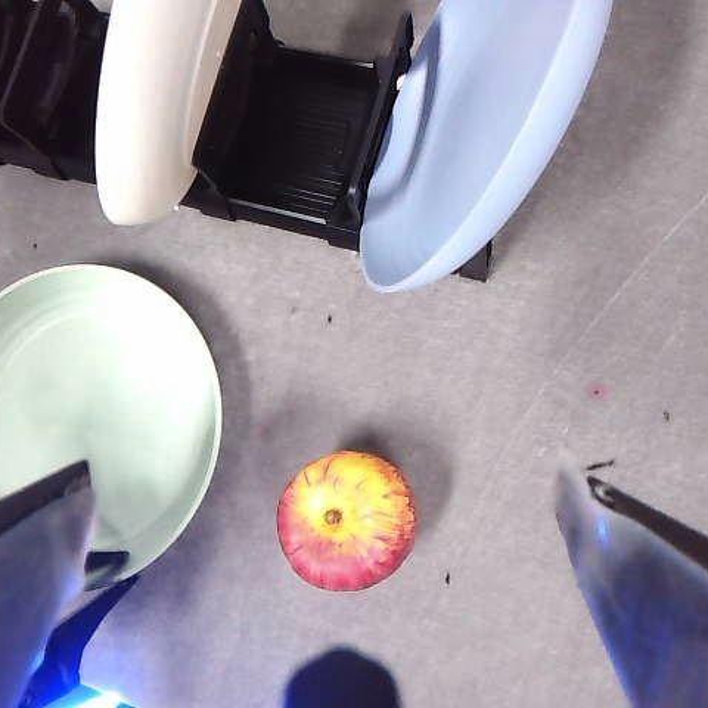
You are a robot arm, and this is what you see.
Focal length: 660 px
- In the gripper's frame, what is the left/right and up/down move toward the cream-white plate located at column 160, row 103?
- left: 71 mm, up: 68 mm
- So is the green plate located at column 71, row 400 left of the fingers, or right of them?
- left
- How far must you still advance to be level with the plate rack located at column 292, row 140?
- 328 mm
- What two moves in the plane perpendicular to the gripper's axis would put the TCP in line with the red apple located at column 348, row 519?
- right: 9 mm, down: 123 mm
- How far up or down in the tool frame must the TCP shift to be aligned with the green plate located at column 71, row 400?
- down: 114 mm
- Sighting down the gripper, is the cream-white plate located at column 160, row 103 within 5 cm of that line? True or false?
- false
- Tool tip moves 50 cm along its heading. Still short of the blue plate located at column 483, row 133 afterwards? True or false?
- false
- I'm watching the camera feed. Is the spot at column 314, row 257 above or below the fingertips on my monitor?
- above
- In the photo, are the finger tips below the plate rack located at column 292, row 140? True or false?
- true
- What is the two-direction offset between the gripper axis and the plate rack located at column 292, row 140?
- left: 24 mm, up: 45 mm
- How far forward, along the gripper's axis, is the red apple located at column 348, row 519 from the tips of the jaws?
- 160 mm
